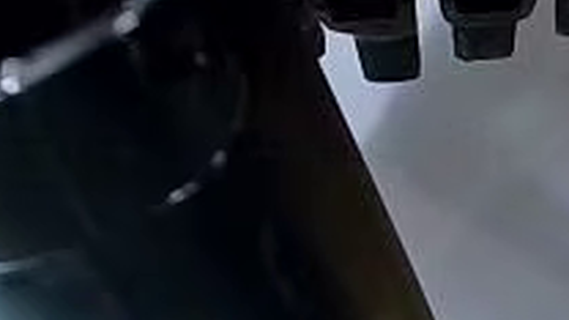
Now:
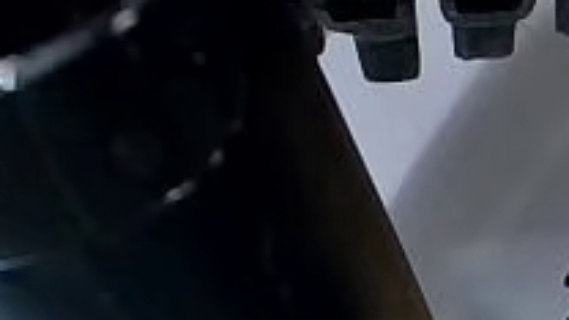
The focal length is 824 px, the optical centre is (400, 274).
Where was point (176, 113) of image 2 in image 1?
on the gripper
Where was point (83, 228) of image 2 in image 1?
on the gripper
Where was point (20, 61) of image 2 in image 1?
on the gripper
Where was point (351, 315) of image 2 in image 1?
on the gripper
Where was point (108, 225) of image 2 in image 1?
on the gripper
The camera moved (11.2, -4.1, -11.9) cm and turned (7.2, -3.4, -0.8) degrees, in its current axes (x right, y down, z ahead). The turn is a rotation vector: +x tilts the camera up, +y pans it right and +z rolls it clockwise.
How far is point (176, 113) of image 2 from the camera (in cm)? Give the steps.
In image 1: it moves with the camera, so can't triangulate
Depth by eye ≈ 5.2 cm
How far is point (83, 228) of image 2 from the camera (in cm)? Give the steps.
In image 1: it moves with the camera, so can't triangulate
Depth by eye ≈ 5.4 cm
